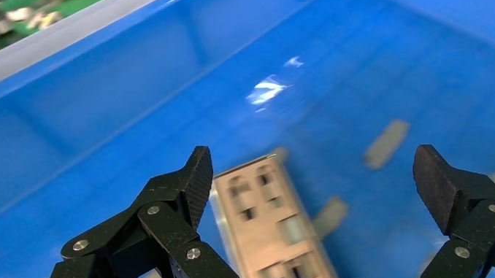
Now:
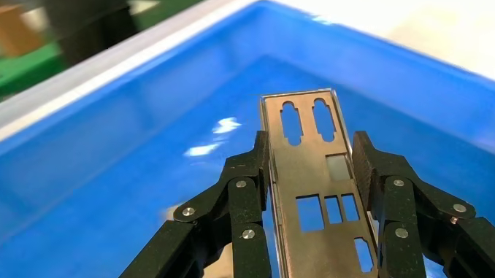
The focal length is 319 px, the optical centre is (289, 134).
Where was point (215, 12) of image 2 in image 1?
out of view
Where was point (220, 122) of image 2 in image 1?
[288, 61]
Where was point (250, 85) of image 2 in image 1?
[324, 18]
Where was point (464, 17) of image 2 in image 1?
out of view
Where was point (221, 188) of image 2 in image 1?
on the gripper
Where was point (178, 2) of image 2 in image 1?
out of view
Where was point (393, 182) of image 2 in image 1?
on the gripper
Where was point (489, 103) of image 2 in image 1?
out of view
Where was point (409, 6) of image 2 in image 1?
out of view
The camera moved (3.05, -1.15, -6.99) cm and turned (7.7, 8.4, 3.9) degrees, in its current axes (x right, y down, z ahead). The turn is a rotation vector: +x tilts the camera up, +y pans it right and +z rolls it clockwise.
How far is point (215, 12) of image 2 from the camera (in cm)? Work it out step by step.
Match in image 1: out of view, so can't triangulate
Depth ≈ 53.6 cm
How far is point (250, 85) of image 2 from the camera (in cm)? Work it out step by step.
Match in image 1: (324, 18)
Lens distortion: small
With the camera's turn undone = (324, 18) rotated by (-7.7, -8.4, -3.9) degrees = (270, 64)
Disparity in y = 64 - 85 = -21 px
Pixels from centre = 64 - 134 = -70 px
Depth = (focal length * move down - pixels from centre * move ahead) / disparity = (319 * (-1.15) - (-70) * (-6.99)) / (-21) = (-366.85 - 489.3) / (-21) = -856.15 / (-21) = 40.8 cm
